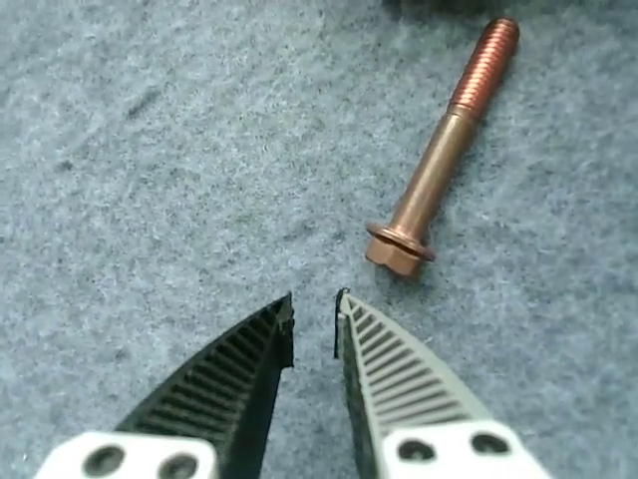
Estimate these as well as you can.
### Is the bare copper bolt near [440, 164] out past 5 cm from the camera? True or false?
true

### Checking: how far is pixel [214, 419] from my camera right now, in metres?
Pixel [214, 419] sits about 0.084 m away.

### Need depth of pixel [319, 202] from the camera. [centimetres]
14.0 cm or so.

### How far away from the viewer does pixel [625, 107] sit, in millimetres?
Roughly 118 mm from the viewpoint.

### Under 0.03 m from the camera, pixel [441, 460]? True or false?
false

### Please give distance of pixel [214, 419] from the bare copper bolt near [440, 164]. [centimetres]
Around 8.4 cm.

